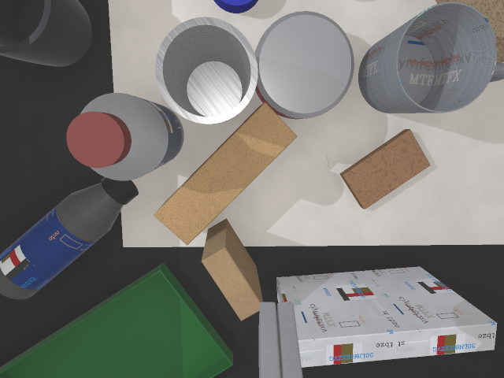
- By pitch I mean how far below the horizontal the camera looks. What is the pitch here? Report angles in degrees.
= 79
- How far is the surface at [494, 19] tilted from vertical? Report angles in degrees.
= 0
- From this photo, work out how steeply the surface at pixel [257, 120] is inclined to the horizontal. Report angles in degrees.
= 0
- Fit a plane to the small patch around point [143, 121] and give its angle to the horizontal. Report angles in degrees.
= 59
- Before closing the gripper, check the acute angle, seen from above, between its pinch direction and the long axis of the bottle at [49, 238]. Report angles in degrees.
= 40
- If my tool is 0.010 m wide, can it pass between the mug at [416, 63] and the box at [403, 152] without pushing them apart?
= Yes.
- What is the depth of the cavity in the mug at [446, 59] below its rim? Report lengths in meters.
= 0.067
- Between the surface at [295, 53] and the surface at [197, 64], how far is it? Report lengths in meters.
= 0.086
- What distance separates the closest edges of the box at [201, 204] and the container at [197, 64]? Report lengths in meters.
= 0.008
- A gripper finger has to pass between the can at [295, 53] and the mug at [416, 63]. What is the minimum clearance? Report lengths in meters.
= 0.015
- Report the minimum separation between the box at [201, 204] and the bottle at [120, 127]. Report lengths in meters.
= 0.023
